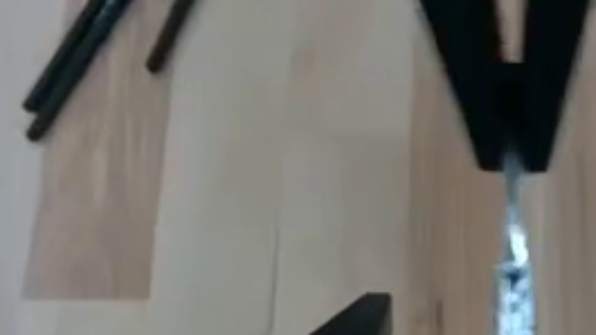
pixel (590, 178) observed depth (centimeters): 22.2
true distance pixel (313, 275) to pixel (97, 291) (centimeters): 7.5
pixel (313, 275) depth from viewpoint (centimeters): 24.1
pixel (106, 318) depth value (centimeters): 25.9
